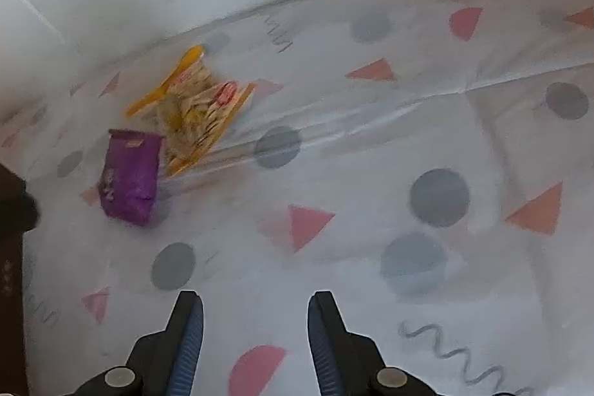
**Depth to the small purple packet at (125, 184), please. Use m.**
0.242

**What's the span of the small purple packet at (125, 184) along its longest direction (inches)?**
2.3

